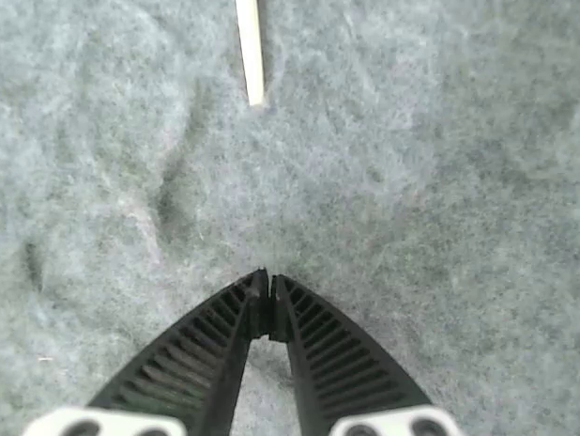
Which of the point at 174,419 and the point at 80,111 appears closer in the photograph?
the point at 174,419

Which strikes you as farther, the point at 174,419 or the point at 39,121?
the point at 39,121

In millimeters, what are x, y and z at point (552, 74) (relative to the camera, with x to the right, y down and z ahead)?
(72, -39, 114)

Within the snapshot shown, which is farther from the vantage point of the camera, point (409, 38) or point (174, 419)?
point (409, 38)

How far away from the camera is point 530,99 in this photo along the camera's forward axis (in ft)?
0.379

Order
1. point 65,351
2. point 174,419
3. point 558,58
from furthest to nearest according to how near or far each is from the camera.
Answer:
point 65,351 > point 558,58 > point 174,419

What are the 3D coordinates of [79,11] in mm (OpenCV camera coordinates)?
(-62, -61, 126)

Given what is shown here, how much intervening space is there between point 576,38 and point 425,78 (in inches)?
1.63

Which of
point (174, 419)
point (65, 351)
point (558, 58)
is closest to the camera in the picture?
point (174, 419)

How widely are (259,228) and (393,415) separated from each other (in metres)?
0.067

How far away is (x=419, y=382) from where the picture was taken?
0.126 meters

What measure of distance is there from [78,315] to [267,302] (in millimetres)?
61

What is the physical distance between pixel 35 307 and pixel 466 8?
156mm

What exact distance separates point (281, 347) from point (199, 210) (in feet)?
0.158

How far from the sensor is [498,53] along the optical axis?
115 mm

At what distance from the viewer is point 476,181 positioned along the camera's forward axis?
11.9 cm

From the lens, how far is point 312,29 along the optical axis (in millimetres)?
120

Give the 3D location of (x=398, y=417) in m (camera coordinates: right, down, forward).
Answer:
(0.019, 0.035, 0.074)

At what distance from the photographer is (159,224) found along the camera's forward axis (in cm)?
12.9

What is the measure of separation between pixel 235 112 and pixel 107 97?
3.9 centimetres

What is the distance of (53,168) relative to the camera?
0.131 m

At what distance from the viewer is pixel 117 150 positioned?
12.8 centimetres

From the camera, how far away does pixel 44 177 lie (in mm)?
132
